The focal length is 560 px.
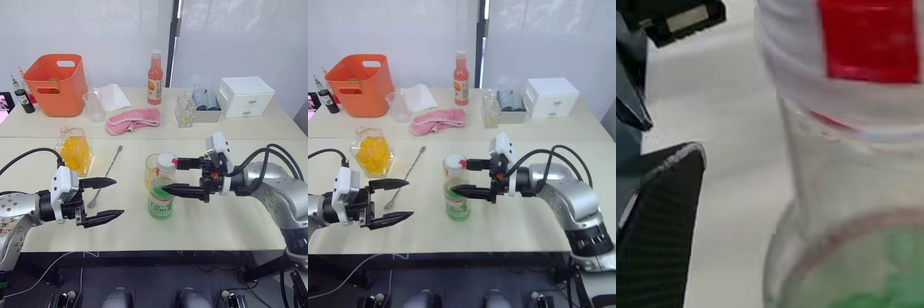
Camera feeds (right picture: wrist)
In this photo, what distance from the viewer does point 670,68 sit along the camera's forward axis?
40.8cm

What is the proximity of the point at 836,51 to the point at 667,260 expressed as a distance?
4.2 cm

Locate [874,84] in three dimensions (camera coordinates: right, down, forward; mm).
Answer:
(12, -8, 64)

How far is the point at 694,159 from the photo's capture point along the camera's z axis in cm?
10.4

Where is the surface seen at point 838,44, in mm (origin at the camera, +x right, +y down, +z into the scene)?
(8, -12, 62)

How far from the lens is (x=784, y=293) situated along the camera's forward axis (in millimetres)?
107

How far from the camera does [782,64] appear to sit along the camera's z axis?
6.9 cm

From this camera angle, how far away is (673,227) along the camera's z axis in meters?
0.09

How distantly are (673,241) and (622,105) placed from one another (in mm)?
129

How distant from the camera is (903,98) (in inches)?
2.56

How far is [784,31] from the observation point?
6.6 centimetres

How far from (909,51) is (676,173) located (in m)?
0.05

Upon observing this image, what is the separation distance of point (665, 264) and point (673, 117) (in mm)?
287

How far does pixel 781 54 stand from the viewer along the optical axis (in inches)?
2.69

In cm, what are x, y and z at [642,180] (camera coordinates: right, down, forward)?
(-1.7, 0.4, 8.0)

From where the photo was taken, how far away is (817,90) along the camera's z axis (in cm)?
6.7
